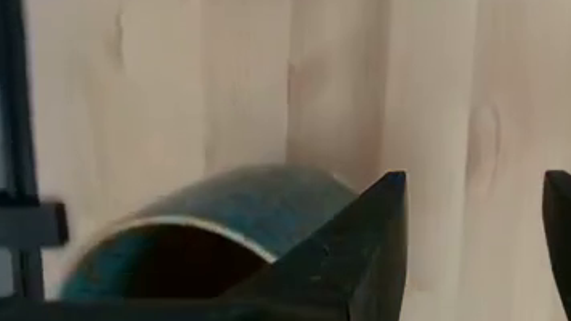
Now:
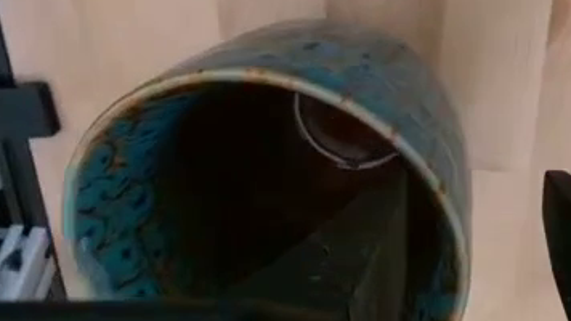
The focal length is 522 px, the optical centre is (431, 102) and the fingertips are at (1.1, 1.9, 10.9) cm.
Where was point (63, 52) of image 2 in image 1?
[80, 178]
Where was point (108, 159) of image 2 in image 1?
[86, 275]
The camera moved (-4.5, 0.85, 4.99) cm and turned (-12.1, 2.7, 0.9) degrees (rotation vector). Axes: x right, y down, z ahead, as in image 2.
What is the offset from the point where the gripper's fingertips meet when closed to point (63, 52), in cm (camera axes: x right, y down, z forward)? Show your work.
In image 1: (80, 178)
Lens distortion: small, but the parallax is too slight for a reliable depth
Depth ≈ 24.7 cm
Right of the camera ≈ -17.6 cm
Down from the camera ≈ -2.4 cm
From the fingertips = (right, down, depth) - fingertips = (-17.6, -2.4, 24.7) - (1.1, 1.9, 10.9) = (-18.7, -4.3, 13.8) cm
Between the fingers? no
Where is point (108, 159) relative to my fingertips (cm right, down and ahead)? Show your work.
In image 1: (86, 275)
Lens distortion: small
With the camera's turn undone = (86, 275) rotated by (12.1, -2.7, -0.9) degrees = (69, 168)
Disparity in x = 69 - 108 = -39 px
Pixels from centre = 69 - 431 = -362 px
Depth = (focal length · move right - pixels from centre · move ahead) / disparity = (522 · (-4.5) - (-362) · 4.99) / (-39) = (-2349 - (-1806.38)) / (-39) = -542.62 / (-39) = 13.9 cm
Right of the camera = (x - centre x) · depth / focal length = (108 - 431) · 13.9 / 522 = -8.6 cm
Down from the camera = (y - centre y) · depth / focal length = (159 - 102) · 13.9 / 522 = 1.5 cm
From the fingertips = (right, down, depth) - fingertips = (-8.6, 1.5, 13.9) - (1.1, 1.9, 10.9) = (-9.7, -0.4, 3.0) cm
Between the fingers? no
